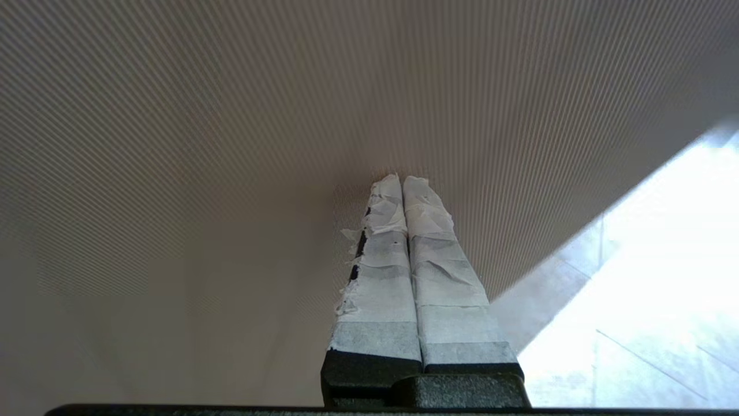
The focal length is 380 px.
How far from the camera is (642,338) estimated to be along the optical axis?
44.61 inches

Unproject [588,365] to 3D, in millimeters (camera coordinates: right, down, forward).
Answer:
(584, 410, 991)

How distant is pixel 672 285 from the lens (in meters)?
1.372

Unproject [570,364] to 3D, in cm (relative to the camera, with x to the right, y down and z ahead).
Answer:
(52.4, 39.9, 97.1)

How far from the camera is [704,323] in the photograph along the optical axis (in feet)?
4.227

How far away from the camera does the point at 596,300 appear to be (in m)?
1.172

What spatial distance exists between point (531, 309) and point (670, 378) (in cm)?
46.2

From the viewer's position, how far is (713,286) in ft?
4.686

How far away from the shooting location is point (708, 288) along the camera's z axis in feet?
4.703

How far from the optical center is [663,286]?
4.420ft

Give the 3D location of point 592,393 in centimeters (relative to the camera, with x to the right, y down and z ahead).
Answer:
(56.2, 45.9, 93.5)

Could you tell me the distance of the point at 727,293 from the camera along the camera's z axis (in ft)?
4.638

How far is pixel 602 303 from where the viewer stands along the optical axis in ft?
3.843

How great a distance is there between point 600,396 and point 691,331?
0.585 metres

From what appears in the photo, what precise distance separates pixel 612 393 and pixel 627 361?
145 millimetres

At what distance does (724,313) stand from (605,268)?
523mm
